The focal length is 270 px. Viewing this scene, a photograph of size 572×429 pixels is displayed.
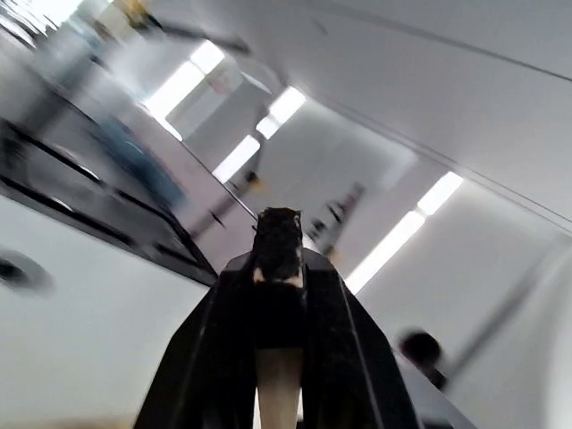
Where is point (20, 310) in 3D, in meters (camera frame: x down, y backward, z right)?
(0.069, -0.239, -0.238)

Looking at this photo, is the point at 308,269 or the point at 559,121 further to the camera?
the point at 559,121

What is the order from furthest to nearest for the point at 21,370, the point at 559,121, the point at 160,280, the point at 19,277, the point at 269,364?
the point at 559,121, the point at 160,280, the point at 19,277, the point at 21,370, the point at 269,364

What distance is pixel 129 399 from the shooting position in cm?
26.2

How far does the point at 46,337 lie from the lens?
241 millimetres

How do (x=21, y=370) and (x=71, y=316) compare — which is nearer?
(x=21, y=370)

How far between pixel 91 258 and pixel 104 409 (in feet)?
0.731

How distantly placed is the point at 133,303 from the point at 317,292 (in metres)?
0.392

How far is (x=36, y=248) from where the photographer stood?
0.314 m

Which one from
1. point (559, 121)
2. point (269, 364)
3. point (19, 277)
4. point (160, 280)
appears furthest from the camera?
point (559, 121)

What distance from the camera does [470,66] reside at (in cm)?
159.6

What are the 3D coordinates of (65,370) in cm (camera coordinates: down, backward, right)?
(11.8, -23.2, -19.0)

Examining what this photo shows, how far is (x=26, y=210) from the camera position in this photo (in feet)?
1.155

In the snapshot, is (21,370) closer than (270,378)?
No

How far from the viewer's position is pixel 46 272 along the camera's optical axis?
298mm

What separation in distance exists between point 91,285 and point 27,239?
8.6cm

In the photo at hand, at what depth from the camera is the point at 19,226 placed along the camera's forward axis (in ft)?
1.033

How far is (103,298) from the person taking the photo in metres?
0.338

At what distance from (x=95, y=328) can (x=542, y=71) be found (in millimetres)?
2041

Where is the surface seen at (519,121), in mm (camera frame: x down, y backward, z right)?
(-681, -1635, 1412)

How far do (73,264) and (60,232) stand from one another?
0.062 metres

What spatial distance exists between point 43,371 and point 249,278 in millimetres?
257

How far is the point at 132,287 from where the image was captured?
1.335 feet
